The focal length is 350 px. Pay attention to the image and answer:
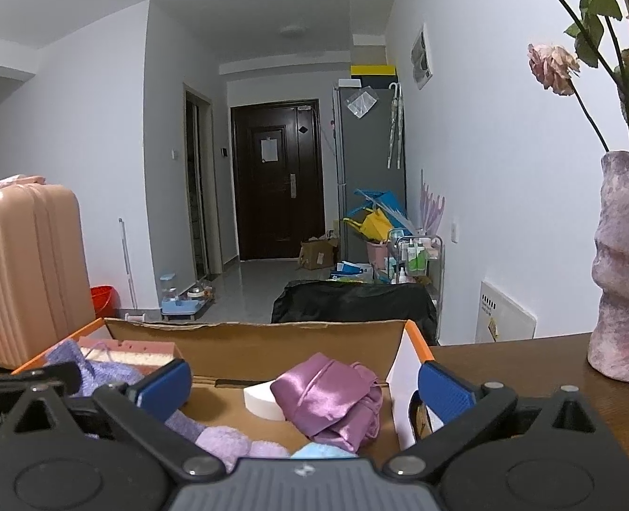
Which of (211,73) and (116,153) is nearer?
(116,153)

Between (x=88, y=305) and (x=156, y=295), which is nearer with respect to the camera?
(x=88, y=305)

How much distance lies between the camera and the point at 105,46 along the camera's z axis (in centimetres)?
219.5

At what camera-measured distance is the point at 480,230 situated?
50.08 inches

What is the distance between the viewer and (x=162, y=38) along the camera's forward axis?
245.5 cm

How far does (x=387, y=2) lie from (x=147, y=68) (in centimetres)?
206.0

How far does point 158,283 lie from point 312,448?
9.041 feet

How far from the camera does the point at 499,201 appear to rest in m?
1.09

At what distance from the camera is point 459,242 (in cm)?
153.6

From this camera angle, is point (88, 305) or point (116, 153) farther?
point (116, 153)

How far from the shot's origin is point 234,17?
2800mm

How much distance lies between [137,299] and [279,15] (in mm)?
2990

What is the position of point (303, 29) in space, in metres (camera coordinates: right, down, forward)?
(-0.099, -2.479, 3.255)

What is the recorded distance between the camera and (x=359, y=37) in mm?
3134

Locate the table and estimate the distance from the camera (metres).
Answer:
(517, 374), 0.315 metres

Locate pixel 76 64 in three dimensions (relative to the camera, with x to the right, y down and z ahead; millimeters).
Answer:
(-2069, -1742, 2223)

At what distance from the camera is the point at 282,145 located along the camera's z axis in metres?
4.48

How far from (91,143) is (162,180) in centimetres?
72.8
